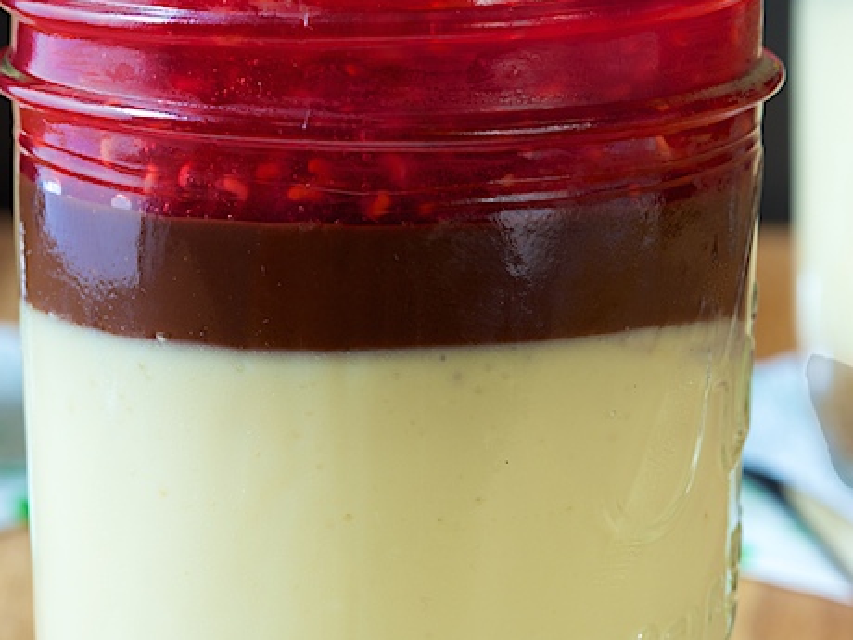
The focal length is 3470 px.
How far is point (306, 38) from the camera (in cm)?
28.8
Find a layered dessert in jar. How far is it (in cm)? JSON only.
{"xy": [384, 410], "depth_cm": 29.6}
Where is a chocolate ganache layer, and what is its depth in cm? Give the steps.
Position in the image: (386, 269)
Opposite edges: (25, 275), (748, 258)
Apparent size = sqrt((748 - 25)^2 + (275 - 258)^2) = 723 px
True size: about 6.2 cm
Distance = focal length * true size / apparent size = 3470 * 6.2 / 723 = 29.8 cm
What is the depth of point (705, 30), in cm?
30.3
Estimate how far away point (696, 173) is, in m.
0.305
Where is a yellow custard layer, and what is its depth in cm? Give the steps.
Position in the image: (384, 564)
Opposite edges: (39, 564), (729, 559)
Apparent size = sqrt((729 - 39)^2 + (564 - 559)^2) = 690 px
True size: about 6.1 cm
Distance = focal length * true size / apparent size = 3470 * 6.1 / 690 = 30.7 cm
